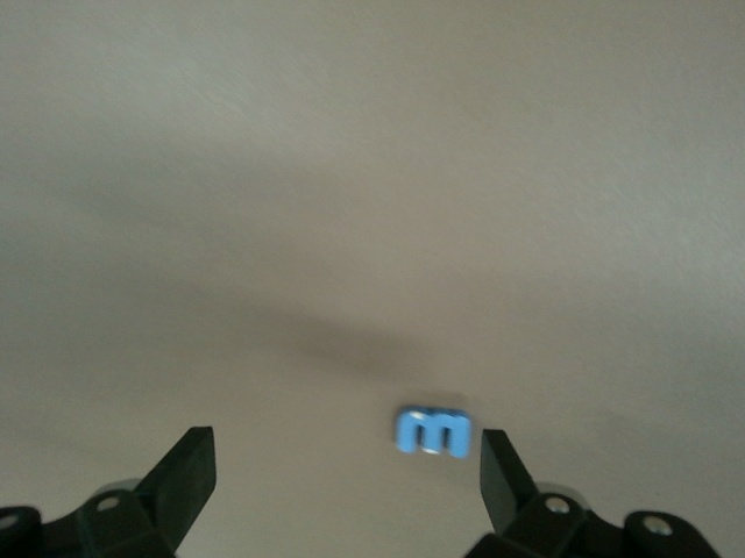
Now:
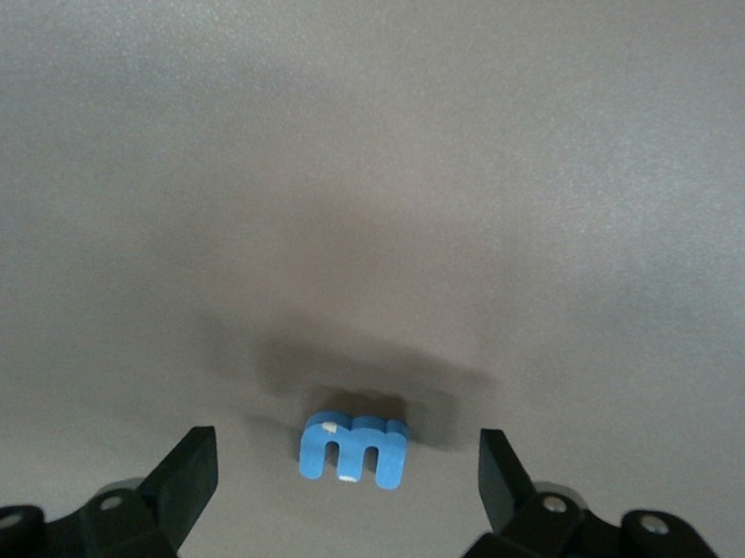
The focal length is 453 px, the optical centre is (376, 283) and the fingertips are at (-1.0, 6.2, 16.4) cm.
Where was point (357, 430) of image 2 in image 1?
[436, 416]
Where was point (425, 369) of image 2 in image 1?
[475, 374]
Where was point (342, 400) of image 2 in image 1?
[423, 397]
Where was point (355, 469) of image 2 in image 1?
[434, 444]
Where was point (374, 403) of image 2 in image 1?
[446, 398]
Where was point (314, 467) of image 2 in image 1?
[406, 444]
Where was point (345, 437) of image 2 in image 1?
[427, 421]
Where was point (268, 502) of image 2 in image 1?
[376, 472]
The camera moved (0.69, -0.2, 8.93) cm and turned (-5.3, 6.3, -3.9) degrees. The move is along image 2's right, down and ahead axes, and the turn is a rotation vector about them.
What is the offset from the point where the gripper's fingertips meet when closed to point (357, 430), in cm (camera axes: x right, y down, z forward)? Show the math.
In image 1: (436, 416)
Lens distortion: small
With the camera's turn undone = (436, 416) rotated by (5.3, -6.3, 3.9) degrees = (378, 373)
Shift in y = 373 - 430 = -57 px
Pixels from centre = 373 - 283 = 90 px
Depth = (focal length * move down - pixels from centre * move ahead) / shift = (453 * (-0.2) - 90 * 8.93) / (-57) = (-90.6 - 803.7) / (-57) = -894.3 / (-57) = 15.7 cm
Right of the camera = (x - centre x) * depth / focal length = (357 - 376) * 15.7 / 453 = -0.7 cm
Down from the camera = (y - centre y) * depth / focal length = (430 - 283) * 15.7 / 453 = 5.1 cm
Offset = (right, down, depth) - fingertips = (-0.7, 5.1, 15.7) - (-1.0, 6.2, 16.4) = (0.3, -1.1, -0.7) cm
Would closing now pinch that exact spot? maybe
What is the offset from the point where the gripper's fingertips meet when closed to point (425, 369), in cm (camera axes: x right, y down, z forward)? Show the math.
In image 1: (475, 374)
Lens distortion: small
With the camera's turn undone = (475, 374) rotated by (5.3, -6.3, 3.9) degrees = (418, 335)
Shift in y = 335 - 369 = -34 px
Pixels from centre = 335 - 283 = 52 px
Depth = (focal length * move down - pixels from centre * move ahead) / shift = (453 * (-0.2) - 52 * 8.93) / (-34) = (-90.6 - 464.36) / (-34) = -554.96 / (-34) = 16.3 cm
Right of the camera = (x - centre x) * depth / focal length = (425 - 376) * 16.3 / 453 = 1.8 cm
Down from the camera = (y - centre y) * depth / focal length = (369 - 283) * 16.3 / 453 = 3.1 cm
Offset = (right, down, depth) - fingertips = (1.8, 3.1, 16.3) - (-1.0, 6.2, 16.4) = (2.8, -3.1, -0.1) cm
Would closing now pinch that exact spot? no
